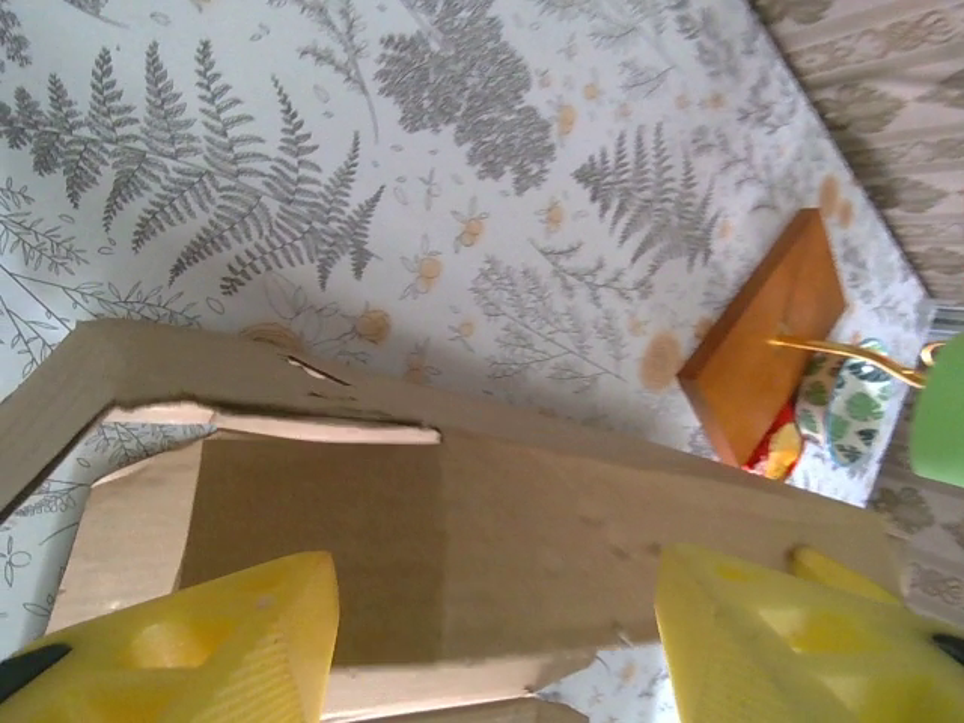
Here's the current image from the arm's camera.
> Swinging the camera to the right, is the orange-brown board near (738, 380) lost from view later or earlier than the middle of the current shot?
later
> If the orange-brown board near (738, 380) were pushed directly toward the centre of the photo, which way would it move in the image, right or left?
left
